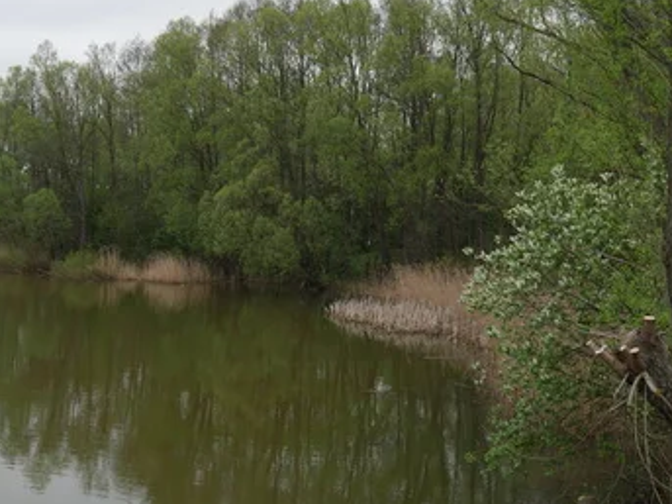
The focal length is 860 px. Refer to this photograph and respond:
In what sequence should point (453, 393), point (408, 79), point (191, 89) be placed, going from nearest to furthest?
point (453, 393) < point (408, 79) < point (191, 89)

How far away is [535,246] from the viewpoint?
28.0ft

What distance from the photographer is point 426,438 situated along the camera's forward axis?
12.0 metres

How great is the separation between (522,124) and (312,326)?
10.1 metres

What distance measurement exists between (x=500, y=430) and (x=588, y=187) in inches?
101

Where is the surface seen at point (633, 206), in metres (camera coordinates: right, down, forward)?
(2.57, -0.39, 7.60)

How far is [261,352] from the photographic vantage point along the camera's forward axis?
19.6 m

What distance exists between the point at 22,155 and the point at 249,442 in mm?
36374

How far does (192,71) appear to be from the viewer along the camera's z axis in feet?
126

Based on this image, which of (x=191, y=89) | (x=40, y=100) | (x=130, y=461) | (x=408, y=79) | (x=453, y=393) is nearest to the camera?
(x=130, y=461)

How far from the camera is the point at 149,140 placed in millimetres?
38821

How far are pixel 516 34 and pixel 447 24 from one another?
3.87 meters

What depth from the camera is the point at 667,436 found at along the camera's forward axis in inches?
279

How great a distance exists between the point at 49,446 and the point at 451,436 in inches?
213

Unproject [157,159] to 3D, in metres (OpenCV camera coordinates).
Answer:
(-8.02, -4.14, 38.04)

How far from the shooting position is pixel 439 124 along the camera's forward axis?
101ft

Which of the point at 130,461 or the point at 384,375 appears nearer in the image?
the point at 130,461

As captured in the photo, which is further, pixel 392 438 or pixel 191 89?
pixel 191 89

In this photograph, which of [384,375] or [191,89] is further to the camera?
[191,89]

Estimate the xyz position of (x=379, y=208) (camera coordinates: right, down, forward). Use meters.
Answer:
(1.58, -1.61, 31.96)

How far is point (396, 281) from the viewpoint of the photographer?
27318mm

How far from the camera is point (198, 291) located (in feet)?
113

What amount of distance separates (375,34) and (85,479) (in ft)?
83.5
